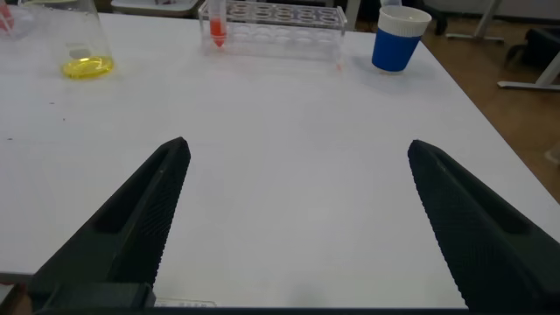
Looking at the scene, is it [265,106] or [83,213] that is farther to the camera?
[265,106]

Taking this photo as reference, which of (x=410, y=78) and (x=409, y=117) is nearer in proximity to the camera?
(x=409, y=117)

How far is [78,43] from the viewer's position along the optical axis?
392 millimetres

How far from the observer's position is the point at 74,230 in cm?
24.6

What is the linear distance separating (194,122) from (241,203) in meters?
0.144

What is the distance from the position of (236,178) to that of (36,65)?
1.321 ft

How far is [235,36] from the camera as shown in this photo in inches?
21.29

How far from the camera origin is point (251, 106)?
398 millimetres

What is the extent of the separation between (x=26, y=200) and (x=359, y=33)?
630 mm

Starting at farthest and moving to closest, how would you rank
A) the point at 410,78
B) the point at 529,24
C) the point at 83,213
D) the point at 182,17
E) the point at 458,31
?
the point at 529,24, the point at 458,31, the point at 182,17, the point at 410,78, the point at 83,213

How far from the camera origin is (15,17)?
56.3cm

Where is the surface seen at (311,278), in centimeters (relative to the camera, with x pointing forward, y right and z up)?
(22.9, 2.8, -9.6)

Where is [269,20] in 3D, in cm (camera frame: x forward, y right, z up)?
(50.0, -1.4, 24.7)

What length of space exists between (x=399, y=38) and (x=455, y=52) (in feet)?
8.373

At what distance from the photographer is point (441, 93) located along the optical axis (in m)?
0.454

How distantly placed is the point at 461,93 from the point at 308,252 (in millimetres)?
392

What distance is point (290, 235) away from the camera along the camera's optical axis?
0.256 metres

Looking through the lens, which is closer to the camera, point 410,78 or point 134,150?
point 134,150

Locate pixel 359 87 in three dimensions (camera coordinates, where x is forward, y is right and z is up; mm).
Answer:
(454, 130, 118)

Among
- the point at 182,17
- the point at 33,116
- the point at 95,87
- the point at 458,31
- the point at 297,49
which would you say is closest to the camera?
the point at 33,116

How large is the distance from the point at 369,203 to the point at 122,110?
12.97 inches

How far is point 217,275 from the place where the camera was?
0.226 m

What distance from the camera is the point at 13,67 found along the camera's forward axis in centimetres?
43.4
